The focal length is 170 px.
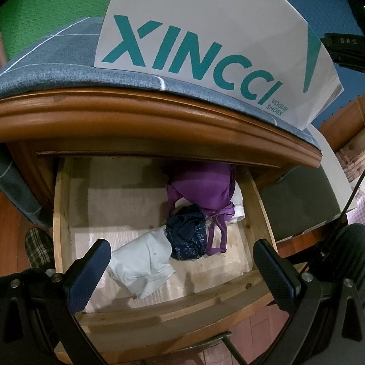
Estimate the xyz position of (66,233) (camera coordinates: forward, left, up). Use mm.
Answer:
(196, 163, -70)

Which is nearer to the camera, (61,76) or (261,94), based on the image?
(61,76)

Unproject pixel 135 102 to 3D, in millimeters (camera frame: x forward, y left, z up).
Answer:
(103, 31, 53)

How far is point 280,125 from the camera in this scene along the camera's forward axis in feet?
0.57

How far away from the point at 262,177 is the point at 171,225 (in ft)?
0.69

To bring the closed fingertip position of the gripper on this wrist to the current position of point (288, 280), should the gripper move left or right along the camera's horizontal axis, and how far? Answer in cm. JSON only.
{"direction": "right", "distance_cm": 5.0}

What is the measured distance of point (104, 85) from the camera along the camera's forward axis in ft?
0.29

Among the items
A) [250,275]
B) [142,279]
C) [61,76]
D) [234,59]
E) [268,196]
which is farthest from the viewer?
[268,196]

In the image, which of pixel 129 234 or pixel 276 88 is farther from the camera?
pixel 129 234

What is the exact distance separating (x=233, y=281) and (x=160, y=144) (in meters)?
0.27

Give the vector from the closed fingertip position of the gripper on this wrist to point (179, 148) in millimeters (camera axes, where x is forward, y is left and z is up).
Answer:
(51, 3, 77)

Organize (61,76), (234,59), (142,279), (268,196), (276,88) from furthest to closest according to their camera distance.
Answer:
1. (268,196)
2. (142,279)
3. (276,88)
4. (234,59)
5. (61,76)

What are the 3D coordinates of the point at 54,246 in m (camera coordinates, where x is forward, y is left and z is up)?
(0.154, 0.153, -0.073)

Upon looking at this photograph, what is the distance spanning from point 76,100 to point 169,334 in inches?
8.45

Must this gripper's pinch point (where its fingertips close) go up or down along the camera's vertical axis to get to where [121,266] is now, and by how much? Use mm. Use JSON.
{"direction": "down", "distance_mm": 80}

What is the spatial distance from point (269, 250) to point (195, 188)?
201 millimetres

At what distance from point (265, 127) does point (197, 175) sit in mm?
144

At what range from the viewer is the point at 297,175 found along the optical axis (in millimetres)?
359

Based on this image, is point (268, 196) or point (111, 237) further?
point (268, 196)

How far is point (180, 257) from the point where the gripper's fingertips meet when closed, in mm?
151

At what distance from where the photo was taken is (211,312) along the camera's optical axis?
169 millimetres

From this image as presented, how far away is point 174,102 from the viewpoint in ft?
0.37

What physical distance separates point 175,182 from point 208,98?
16.4 cm

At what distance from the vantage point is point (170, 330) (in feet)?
0.43

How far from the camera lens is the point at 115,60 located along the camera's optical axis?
3.75 inches

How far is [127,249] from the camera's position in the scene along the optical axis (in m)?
0.23

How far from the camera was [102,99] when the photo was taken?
92 mm
